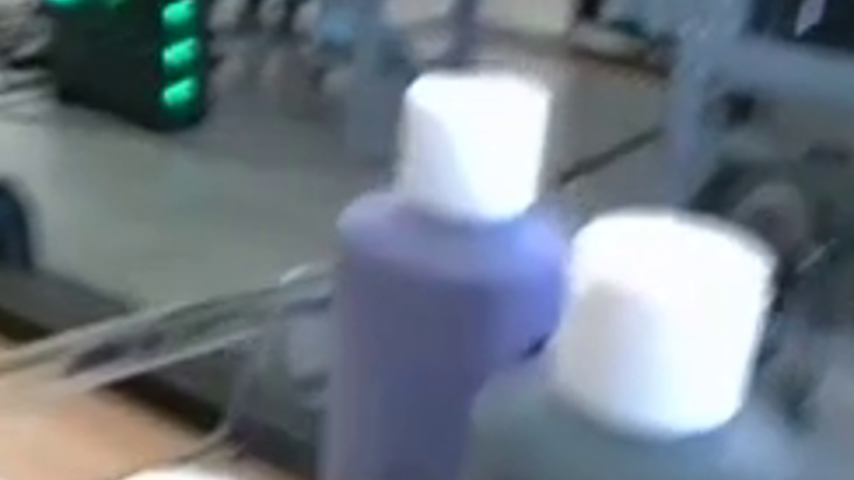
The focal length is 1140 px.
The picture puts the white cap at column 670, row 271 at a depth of 15.4 cm.
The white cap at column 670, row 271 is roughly 2.6 cm across.
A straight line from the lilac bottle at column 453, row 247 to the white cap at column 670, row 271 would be 7.3 cm long.
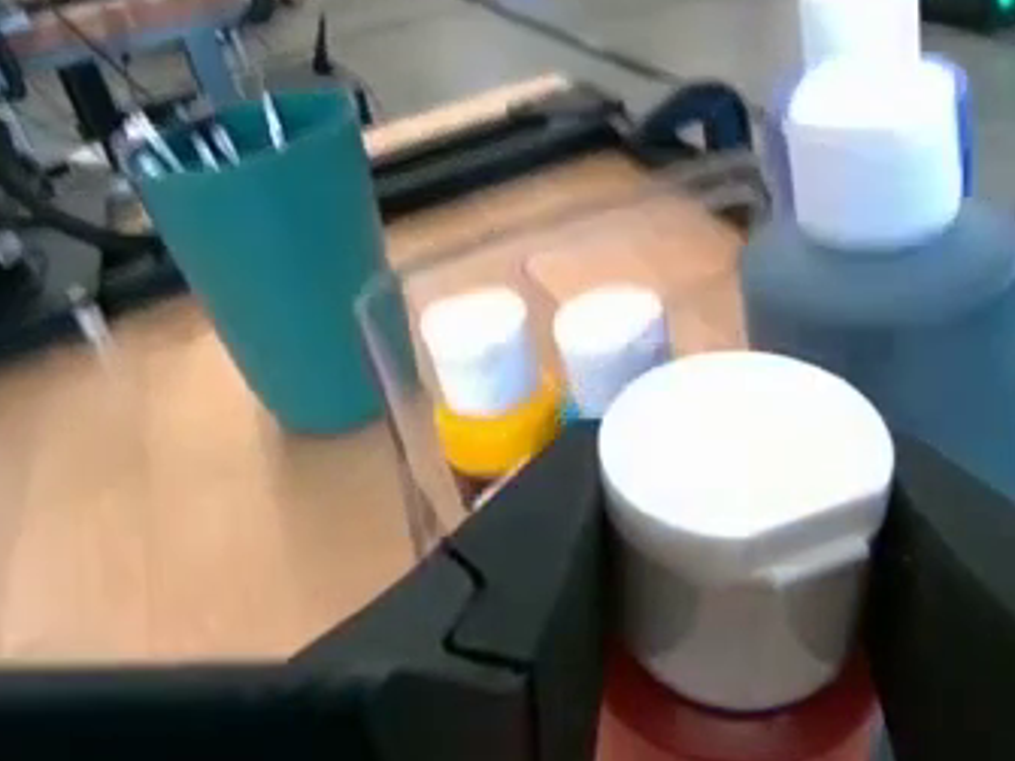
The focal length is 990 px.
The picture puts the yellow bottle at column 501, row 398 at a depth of 24.4 cm.
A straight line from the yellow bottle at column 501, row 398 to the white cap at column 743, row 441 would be 16.1 cm long.
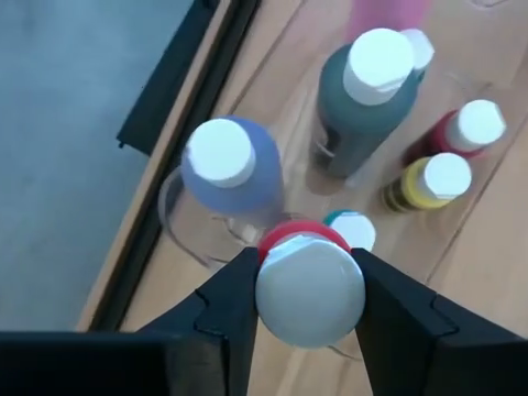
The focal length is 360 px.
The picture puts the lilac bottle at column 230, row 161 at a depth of 15.1 cm.
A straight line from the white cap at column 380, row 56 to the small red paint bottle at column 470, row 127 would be 9.2 cm long.
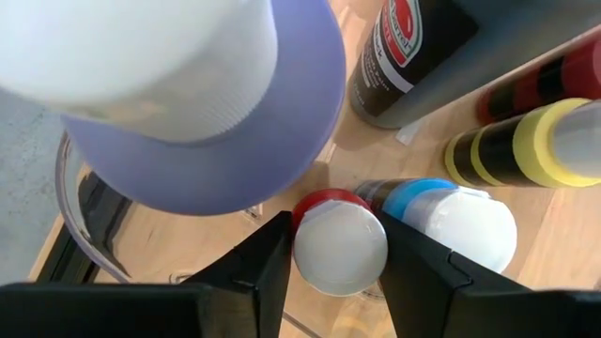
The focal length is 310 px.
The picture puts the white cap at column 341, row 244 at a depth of 8.3 cm.
